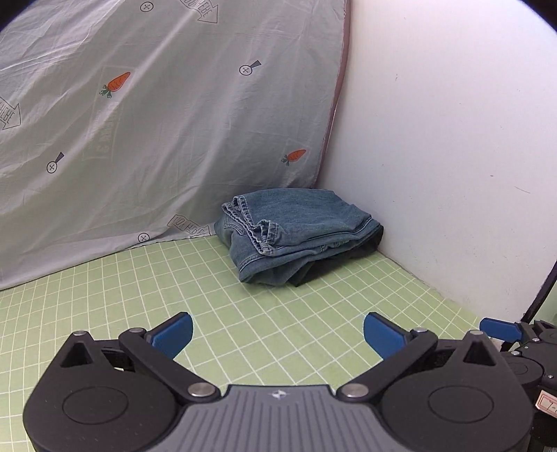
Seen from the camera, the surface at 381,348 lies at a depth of 11.2 centimeters.
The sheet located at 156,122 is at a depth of 46.1 centimeters.
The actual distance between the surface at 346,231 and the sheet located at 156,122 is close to 47.5 centimeters.
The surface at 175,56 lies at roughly 39.0 centimeters from the camera.
